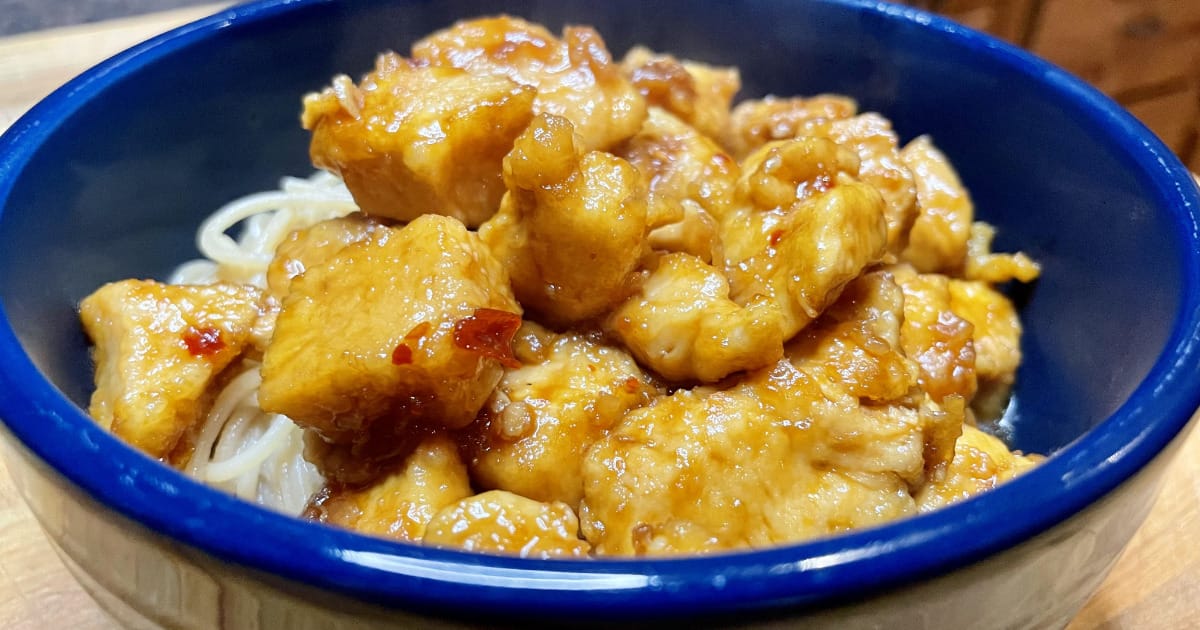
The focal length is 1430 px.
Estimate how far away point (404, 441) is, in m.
0.179
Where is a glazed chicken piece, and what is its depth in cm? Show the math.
Position in the image: (774, 446)
Opposite edges: (583, 526), (961, 407)
Apparent span = √((961 - 583)² + (526 - 407)²) = 396 px
Actual span ≈ 4.8 cm
Distance = focal length · actual span / apparent span = 1430 · 4.8 / 396 = 17.3 cm
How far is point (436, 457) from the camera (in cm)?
17.6
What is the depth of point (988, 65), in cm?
23.4
